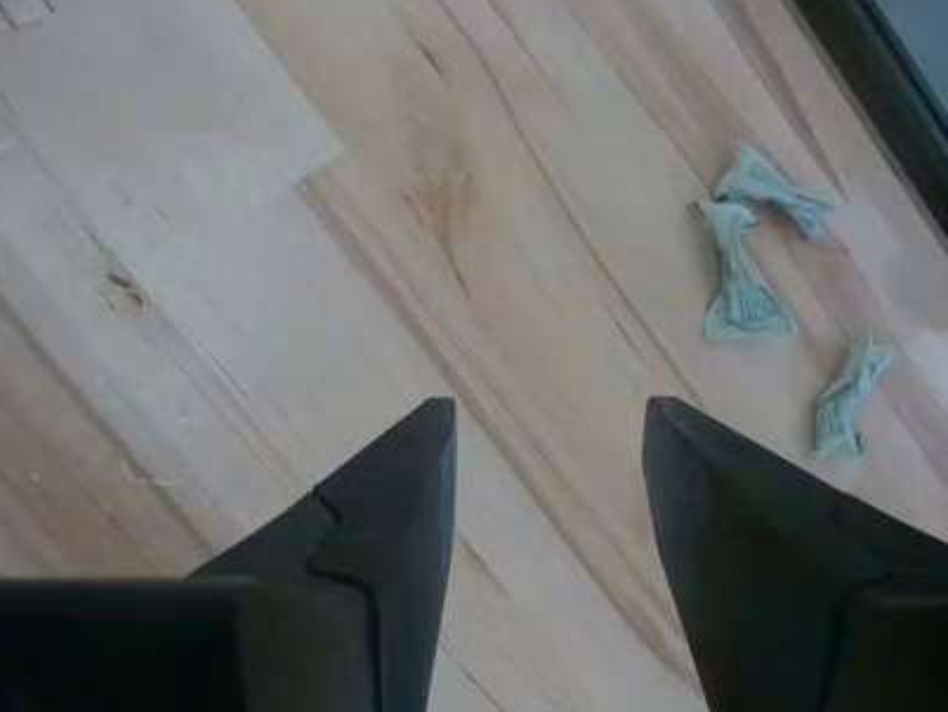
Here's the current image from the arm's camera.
Which side would I find the pale green sachet located at 746,314 on relative to my fingers, left or right?
right
After going 100 millimeters forward, am I still short of the pale green sachet located at 746,314?
Yes.
